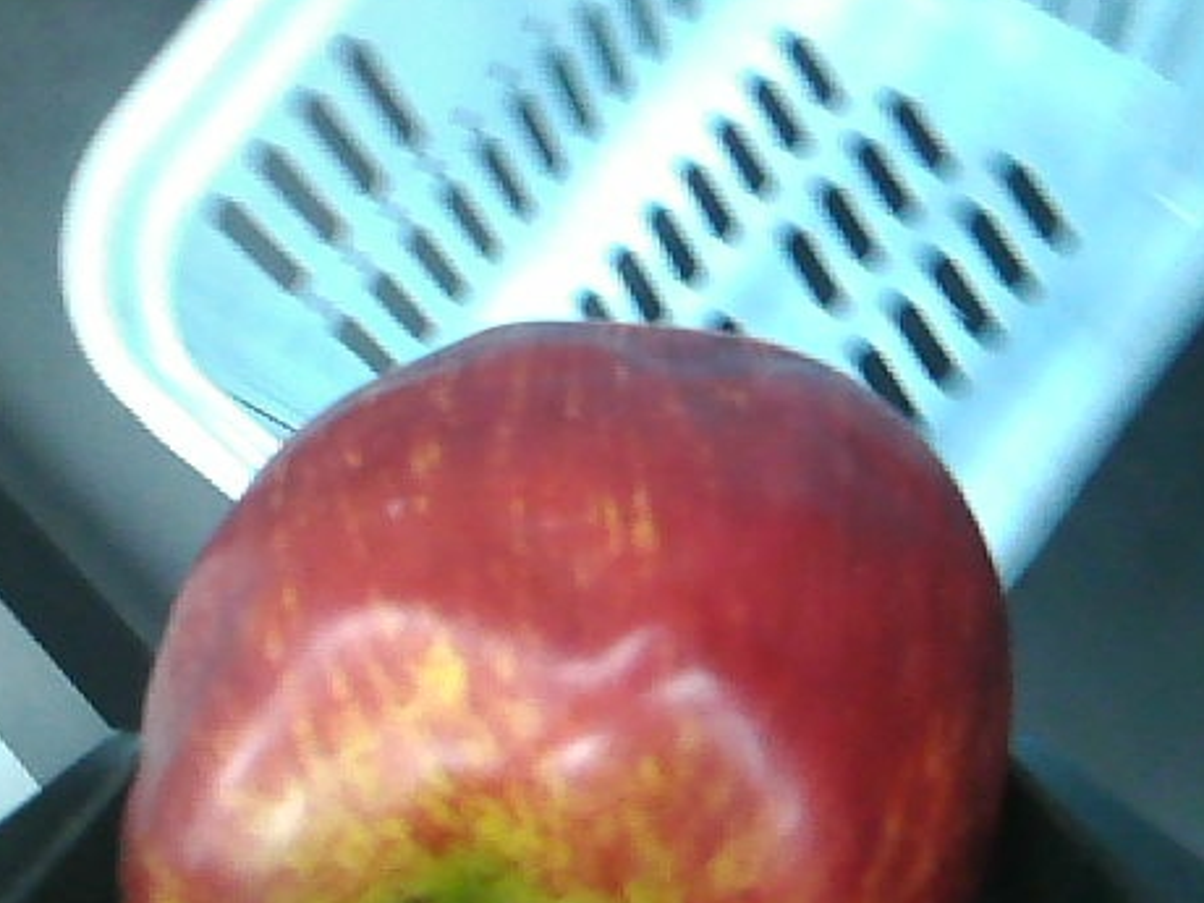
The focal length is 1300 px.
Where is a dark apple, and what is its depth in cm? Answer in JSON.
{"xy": [564, 807], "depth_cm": 9.1}
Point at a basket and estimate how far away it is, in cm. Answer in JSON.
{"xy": [967, 160], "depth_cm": 39.2}
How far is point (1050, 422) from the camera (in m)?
0.249
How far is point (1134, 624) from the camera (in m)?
0.369
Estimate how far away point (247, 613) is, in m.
0.100
